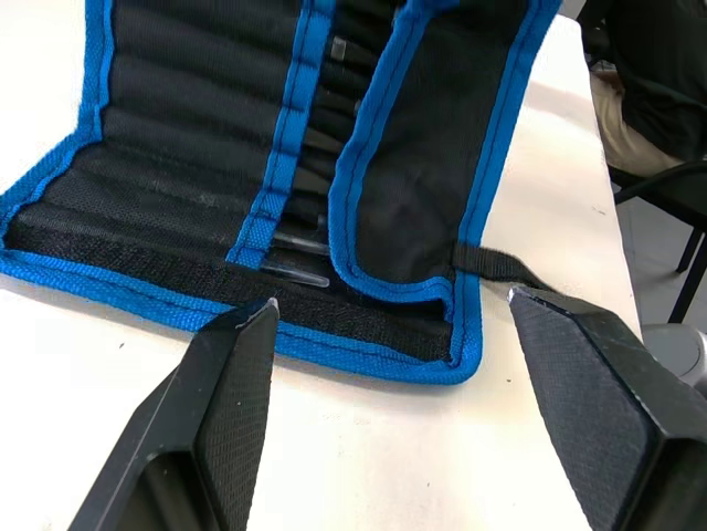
distance point (x=250, y=483) and point (x=477, y=481)
[centimeters] -> 8.8
From the viewpoint of this shot, is point (x=574, y=226) under 51 cm away? Return a boolean. -> true
Calculate the distance from point (x=336, y=239) to point (x=574, y=226). [centimeters] -> 15.3
Next, the distance between point (x=415, y=301) and point (x=360, y=364). [centimeters] -> 3.5
How far into the scene is point (x=360, y=364), counting from the camera, in centimeters? -> 15.0
